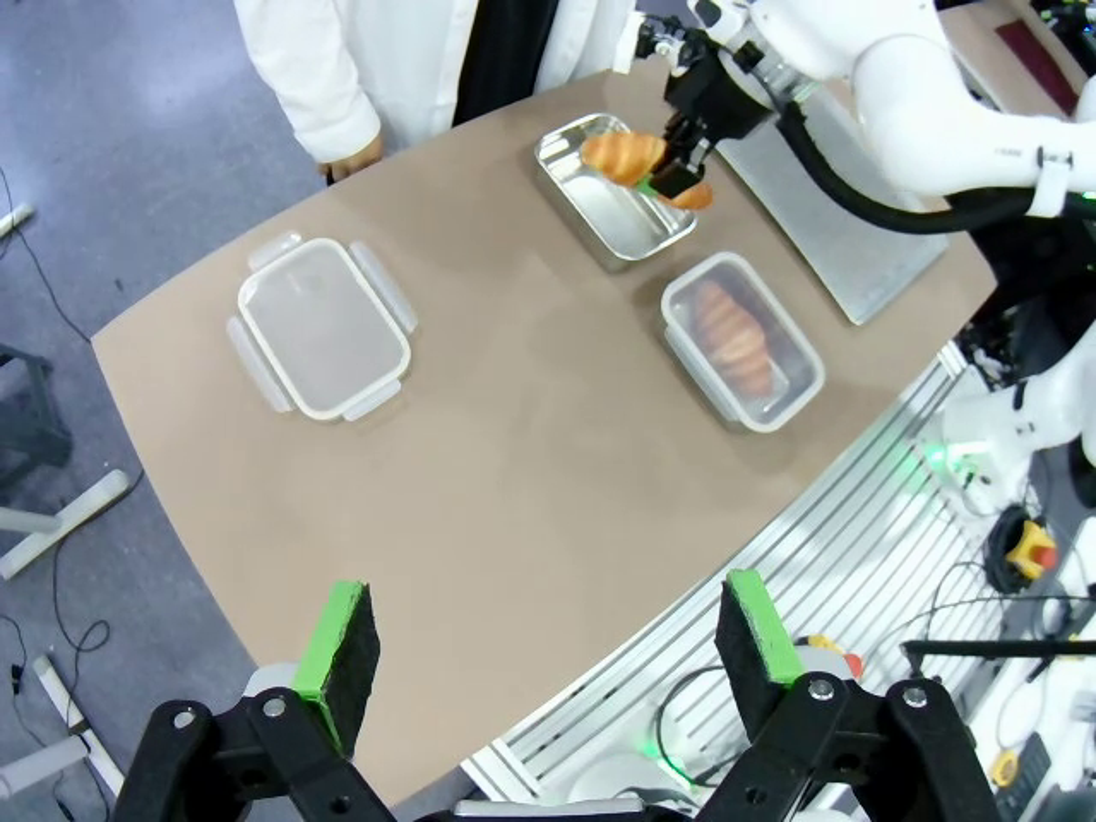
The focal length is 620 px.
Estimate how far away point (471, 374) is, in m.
0.635
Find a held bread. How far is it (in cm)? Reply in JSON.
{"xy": [639, 158], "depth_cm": 55.3}
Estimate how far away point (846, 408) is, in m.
0.721
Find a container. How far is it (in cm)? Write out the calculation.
Position in the image: (744, 338)
Opposite edges: (684, 272), (791, 416)
Apparent size = √((791 − 684)² + (416 − 272)²) = 179 px
True size ≈ 19.5 cm
Distance from the camera = focal length × true size / apparent size = 620 × 19.5 / 179 = 67.5 cm
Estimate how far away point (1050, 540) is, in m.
0.823
